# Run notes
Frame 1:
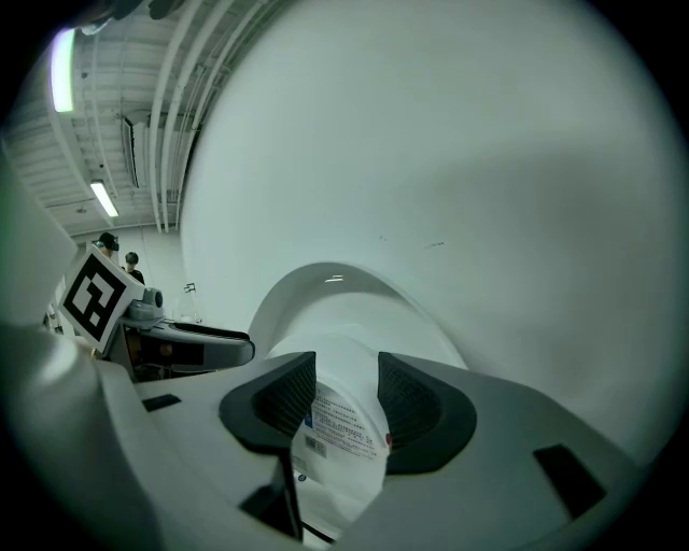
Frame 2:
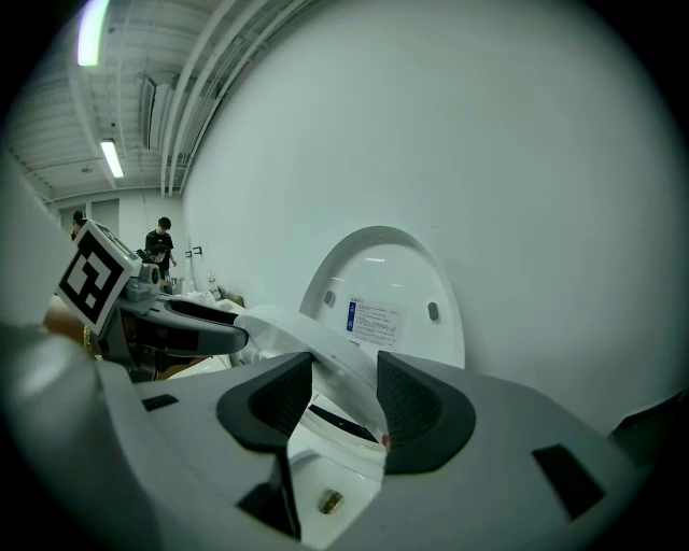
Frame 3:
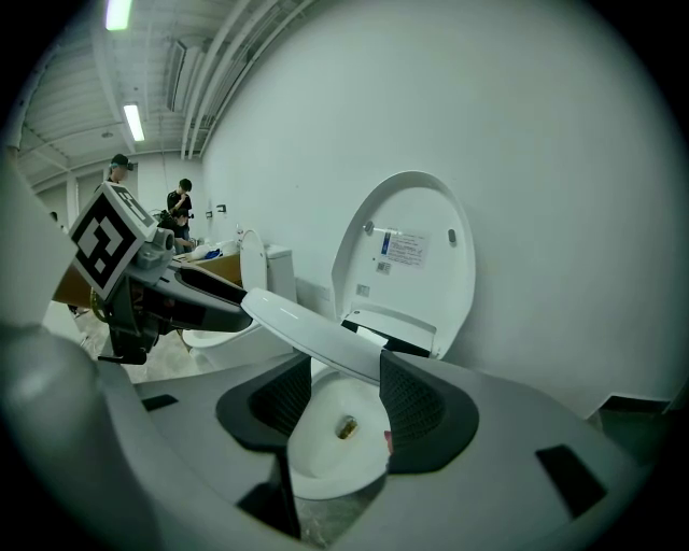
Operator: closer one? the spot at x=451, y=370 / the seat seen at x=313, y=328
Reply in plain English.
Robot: That would be the spot at x=451, y=370.
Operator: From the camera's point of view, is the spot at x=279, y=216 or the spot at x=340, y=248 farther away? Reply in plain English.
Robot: It would be the spot at x=279, y=216.
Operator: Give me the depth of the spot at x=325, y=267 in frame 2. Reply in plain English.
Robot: Around 42.2cm.
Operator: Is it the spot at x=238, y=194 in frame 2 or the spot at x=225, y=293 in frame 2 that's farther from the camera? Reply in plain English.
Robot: The spot at x=225, y=293 in frame 2 is the farther one.
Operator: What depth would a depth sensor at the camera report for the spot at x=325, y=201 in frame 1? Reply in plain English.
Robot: Its depth is about 26.5cm.
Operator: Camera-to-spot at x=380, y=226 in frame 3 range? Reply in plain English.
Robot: About 52.7cm from the camera.
